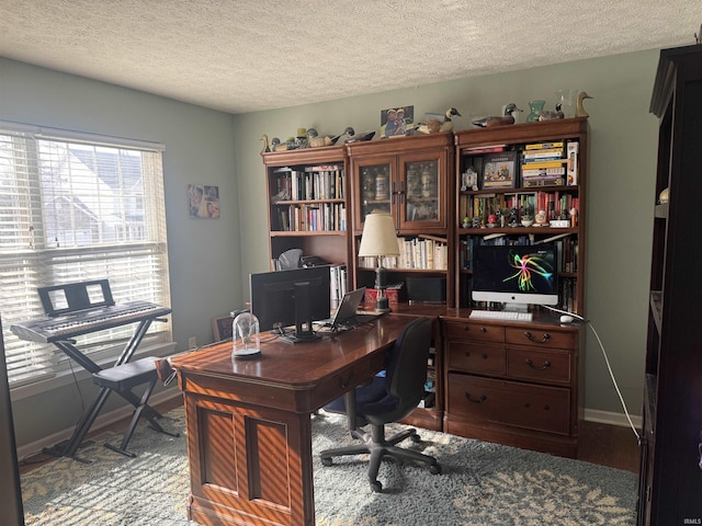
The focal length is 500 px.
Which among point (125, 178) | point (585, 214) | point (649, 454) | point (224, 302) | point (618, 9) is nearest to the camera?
point (649, 454)

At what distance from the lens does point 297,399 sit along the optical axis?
2.09m

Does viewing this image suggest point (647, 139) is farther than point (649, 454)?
Yes

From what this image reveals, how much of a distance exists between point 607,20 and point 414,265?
1.93 m

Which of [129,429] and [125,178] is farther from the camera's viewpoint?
[125,178]

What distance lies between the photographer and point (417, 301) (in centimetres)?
379

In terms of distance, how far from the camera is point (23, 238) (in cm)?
317

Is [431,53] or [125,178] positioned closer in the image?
[431,53]

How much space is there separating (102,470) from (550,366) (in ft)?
9.04

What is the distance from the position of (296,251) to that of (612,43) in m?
2.68

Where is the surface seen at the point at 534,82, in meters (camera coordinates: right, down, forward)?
(1.29, -1.27, 3.50)

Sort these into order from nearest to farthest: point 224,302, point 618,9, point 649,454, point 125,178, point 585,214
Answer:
point 649,454
point 618,9
point 585,214
point 125,178
point 224,302

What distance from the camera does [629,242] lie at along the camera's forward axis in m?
3.32

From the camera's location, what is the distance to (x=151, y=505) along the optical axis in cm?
258

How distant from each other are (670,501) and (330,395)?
1331 millimetres

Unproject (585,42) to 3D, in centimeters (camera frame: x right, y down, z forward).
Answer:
(140, -133, 298)

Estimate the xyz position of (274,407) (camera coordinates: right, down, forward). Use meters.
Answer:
(-0.33, 0.62, 2.14)

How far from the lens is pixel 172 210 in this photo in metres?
4.15

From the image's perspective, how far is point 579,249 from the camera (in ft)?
10.2

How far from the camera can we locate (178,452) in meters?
3.17

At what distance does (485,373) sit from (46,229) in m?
3.04

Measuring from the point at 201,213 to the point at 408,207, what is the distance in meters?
1.91

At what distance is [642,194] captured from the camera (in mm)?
3250
